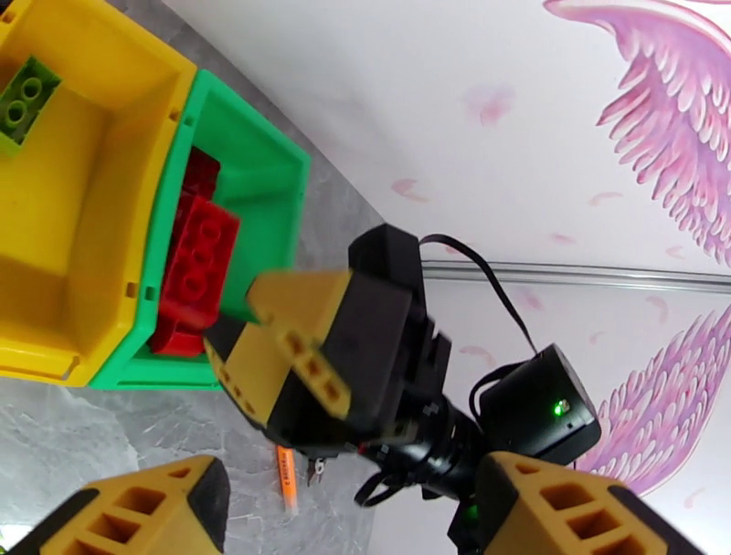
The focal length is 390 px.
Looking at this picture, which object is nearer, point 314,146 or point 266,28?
point 266,28

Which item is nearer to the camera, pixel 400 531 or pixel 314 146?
pixel 314 146

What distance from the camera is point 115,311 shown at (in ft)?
0.477

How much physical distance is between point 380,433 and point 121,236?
14.7 centimetres

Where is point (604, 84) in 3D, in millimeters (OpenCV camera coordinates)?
(207, -166, 228)

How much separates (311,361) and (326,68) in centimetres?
25.9

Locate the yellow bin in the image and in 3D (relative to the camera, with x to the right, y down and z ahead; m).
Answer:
[82, 302], at (-0.143, 0.009, 0.162)

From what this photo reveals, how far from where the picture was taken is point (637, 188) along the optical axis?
0.352 m

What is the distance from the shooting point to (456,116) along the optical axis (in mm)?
329

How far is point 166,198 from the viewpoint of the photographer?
164mm

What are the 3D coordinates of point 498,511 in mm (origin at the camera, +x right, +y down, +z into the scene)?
(34, 53, 73)

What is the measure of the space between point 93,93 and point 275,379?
210 mm

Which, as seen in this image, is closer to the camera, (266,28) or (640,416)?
(266,28)

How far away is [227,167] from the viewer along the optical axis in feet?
0.897

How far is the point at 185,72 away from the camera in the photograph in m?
0.163

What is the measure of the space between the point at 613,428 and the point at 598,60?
658mm

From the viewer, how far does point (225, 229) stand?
0.224 metres

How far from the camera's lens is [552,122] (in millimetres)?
299
